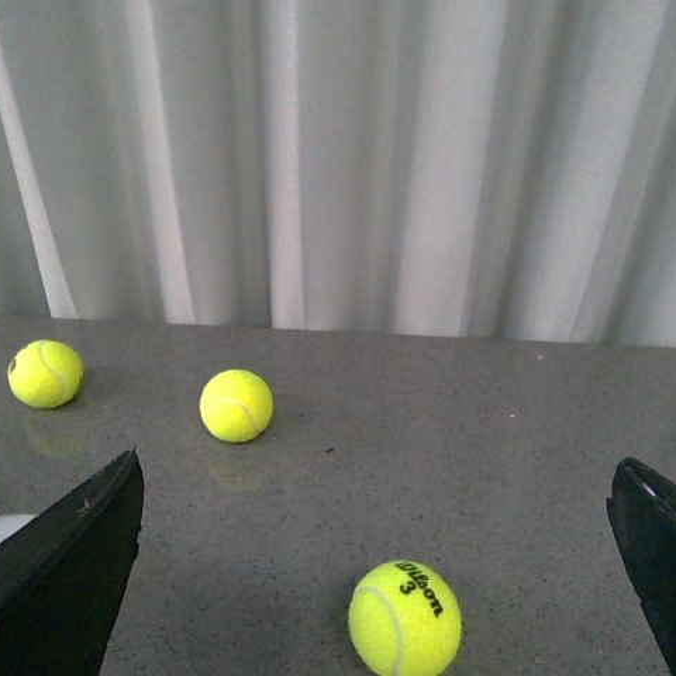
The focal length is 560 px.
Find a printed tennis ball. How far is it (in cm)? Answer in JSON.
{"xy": [403, 609], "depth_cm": 30.7}
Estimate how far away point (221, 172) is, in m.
0.645
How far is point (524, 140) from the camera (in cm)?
62.0
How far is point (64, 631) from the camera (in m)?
0.076
